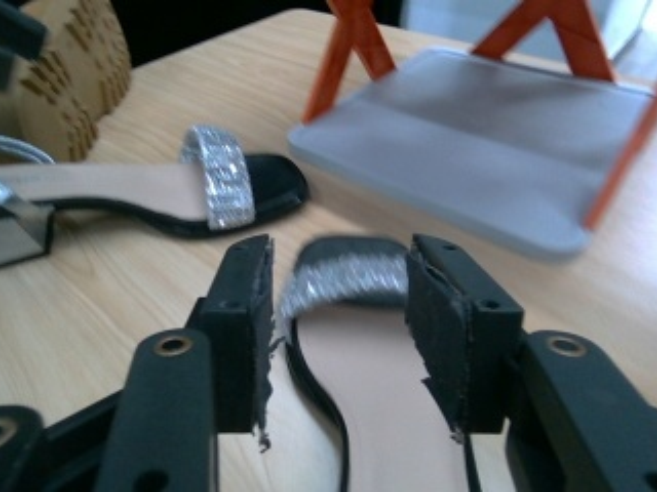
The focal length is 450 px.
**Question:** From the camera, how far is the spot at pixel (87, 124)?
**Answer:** Approx. 0.397 meters

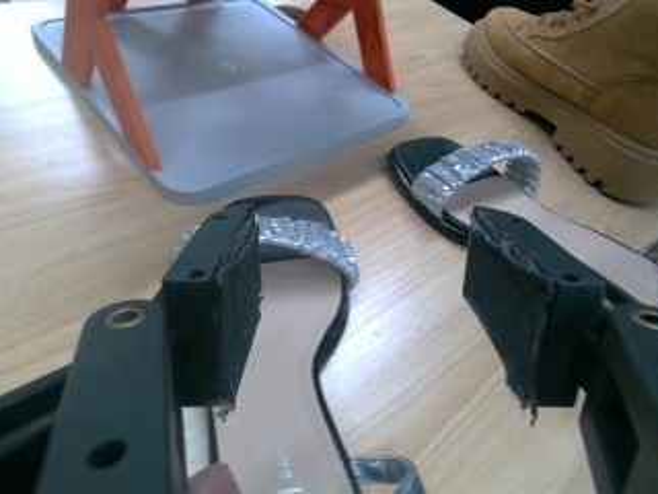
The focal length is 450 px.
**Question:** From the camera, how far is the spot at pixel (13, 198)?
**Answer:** Approx. 0.267 meters

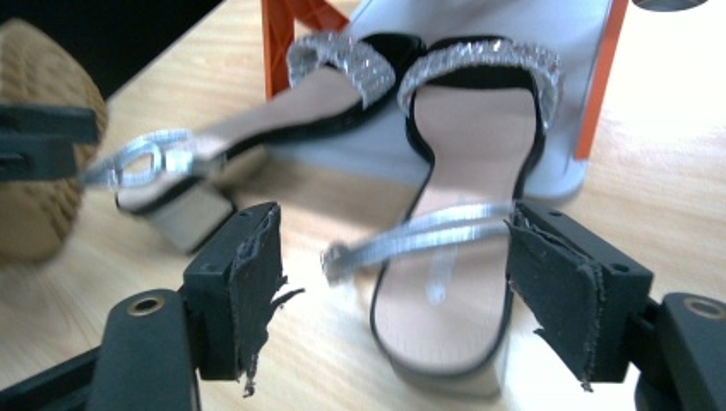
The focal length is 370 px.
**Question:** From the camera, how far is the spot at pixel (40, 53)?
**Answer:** Approx. 0.379 meters

